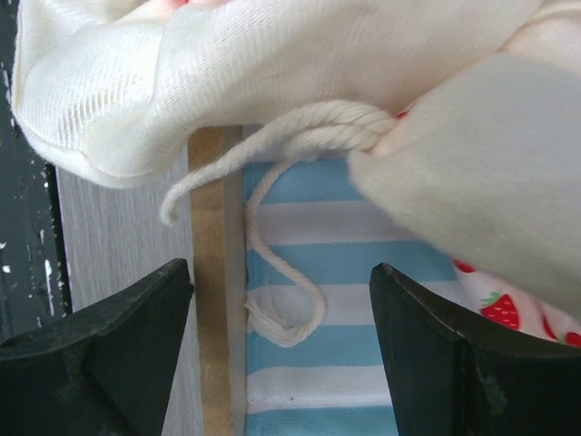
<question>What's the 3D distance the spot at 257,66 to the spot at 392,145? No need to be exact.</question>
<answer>4 centimetres or so.</answer>
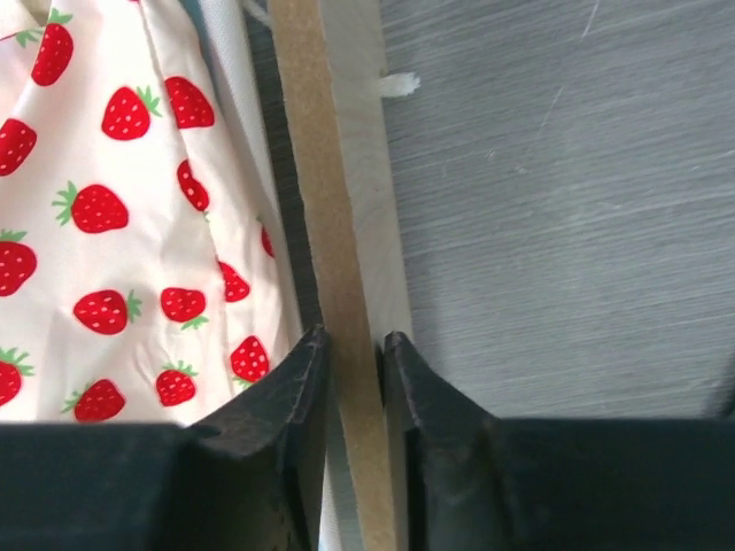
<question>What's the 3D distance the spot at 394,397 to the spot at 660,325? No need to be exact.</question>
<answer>22 centimetres or so.</answer>
